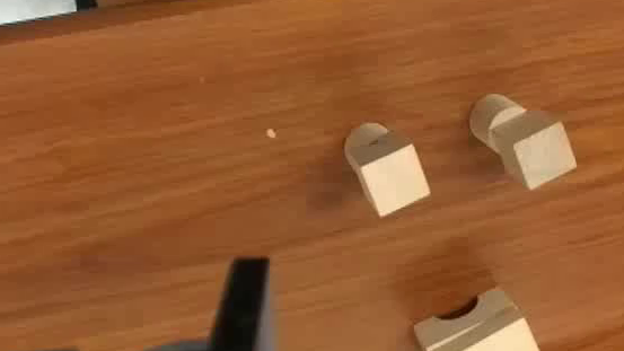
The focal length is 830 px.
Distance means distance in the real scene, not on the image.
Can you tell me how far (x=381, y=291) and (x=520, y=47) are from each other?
16.8 cm

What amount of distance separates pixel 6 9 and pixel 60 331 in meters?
0.860

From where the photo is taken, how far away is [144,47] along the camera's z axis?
44.1 centimetres

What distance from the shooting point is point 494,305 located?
0.510m

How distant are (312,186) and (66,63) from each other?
14.8 centimetres

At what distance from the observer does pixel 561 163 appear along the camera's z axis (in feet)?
1.414

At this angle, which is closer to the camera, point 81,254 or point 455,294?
point 81,254

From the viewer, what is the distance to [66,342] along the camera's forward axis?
48.4cm

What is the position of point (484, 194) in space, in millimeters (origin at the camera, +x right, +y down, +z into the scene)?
(105, 12, 498)

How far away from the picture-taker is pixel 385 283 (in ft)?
1.659

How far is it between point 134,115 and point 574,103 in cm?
25.6

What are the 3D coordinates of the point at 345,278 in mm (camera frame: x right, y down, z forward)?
(21, 62, 500)

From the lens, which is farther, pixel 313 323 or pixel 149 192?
pixel 313 323

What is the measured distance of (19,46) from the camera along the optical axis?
0.429 m

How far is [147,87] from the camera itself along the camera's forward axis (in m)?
0.447

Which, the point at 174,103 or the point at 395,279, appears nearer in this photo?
the point at 174,103

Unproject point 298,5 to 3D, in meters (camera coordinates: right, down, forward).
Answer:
(-0.007, -0.091, 0.447)

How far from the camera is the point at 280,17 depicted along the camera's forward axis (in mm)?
447

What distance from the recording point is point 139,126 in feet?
1.484

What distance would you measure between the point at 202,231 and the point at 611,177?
0.254 metres

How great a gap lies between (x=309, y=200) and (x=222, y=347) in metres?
0.357
